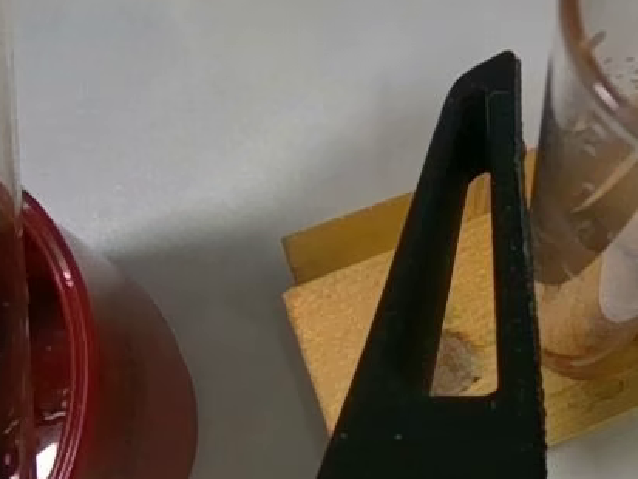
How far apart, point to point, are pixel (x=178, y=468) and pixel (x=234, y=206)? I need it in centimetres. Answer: 6 cm
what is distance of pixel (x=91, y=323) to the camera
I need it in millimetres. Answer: 155 mm
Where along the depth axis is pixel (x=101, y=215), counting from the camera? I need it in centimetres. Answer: 25 cm
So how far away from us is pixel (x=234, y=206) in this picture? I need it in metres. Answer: 0.24 m
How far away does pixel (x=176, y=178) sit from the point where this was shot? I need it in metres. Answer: 0.25 m
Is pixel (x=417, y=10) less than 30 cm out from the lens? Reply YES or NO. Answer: YES
